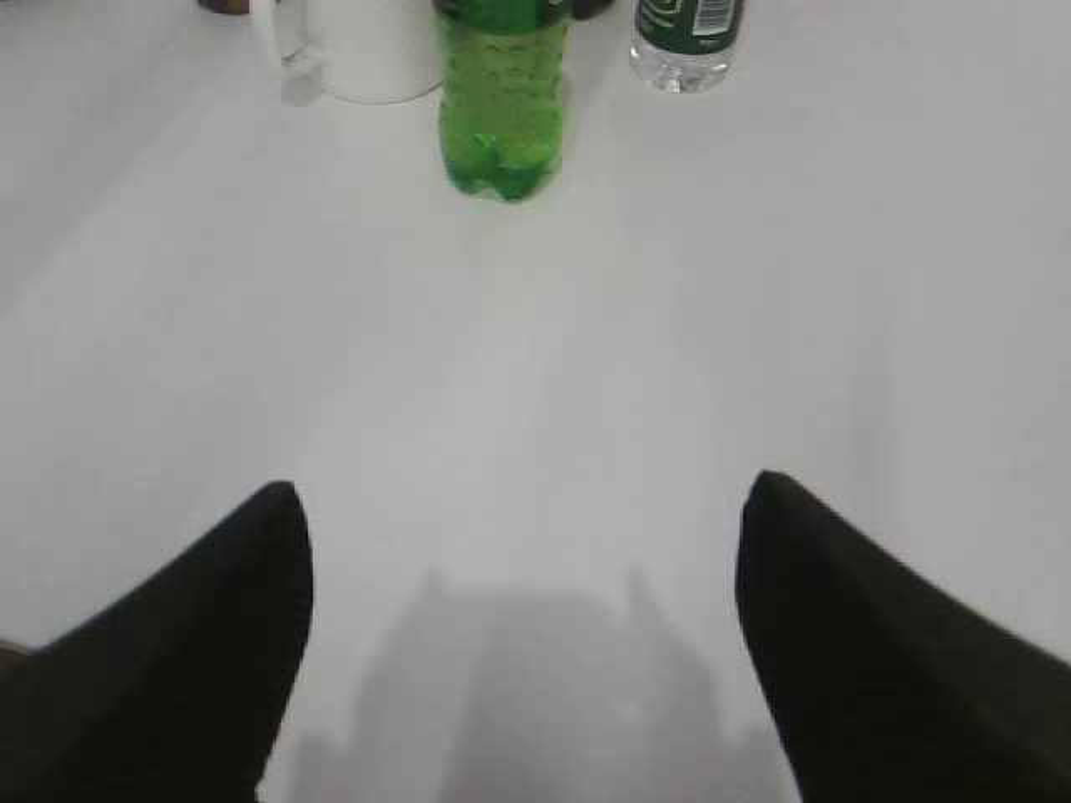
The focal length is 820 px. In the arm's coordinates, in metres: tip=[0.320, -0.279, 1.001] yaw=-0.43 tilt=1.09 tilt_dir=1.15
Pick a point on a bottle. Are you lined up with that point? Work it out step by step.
Bottle: at (681, 37)
Going straight down, the gripper lands at: (528, 779)
Offset right in the image ≈ 0.080 m
Offset up in the image ≈ 0.328 m
Image right, in the arm's axes = (cos(yaw), sin(yaw)) = (cos(-0.43), sin(-0.43)) = (0.909, -0.417)
Image up, in the arm's axes = (-sin(yaw), cos(yaw)) = (0.417, 0.909)
Move = offset right * image right + offset up * image up = 0.080 * (0.909, -0.417) + 0.328 * (0.417, 0.909) = (0.209, 0.265) m
New position = tip + move = (0.320, -0.279) + (0.209, 0.265) = (0.529, -0.014) m
Distance to move = sqrt(0.209^2 + 0.265^2) = 0.337 m
Lined up (within 0.02 m)? 0.337 >= 0.02, so no
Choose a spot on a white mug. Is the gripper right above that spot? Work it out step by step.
White mug: at (370, 51)
Going straight down, the gripper lands at: (528, 779)
Offset right in the image ≈ -0.071 m
Offset up in the image ≈ 0.309 m
Image right, in the arm's axes = (cos(yaw), sin(yaw)) = (cos(-0.43), sin(-0.43)) = (0.909, -0.417)
Image up, in the arm's axes = (-sin(yaw), cos(yaw)) = (0.417, 0.909)
Move = offset right * image right + offset up * image up = -0.071 * (0.909, -0.417) + 0.309 * (0.417, 0.909) = (0.064, 0.310) m
New position = tip + move = (0.320, -0.279) + (0.064, 0.310) = (0.384, 0.031) m
Distance to move = sqrt(0.064^2 + 0.310^2) = 0.317 m
Lined up (within 0.02 m)? 0.317 >= 0.02, so no
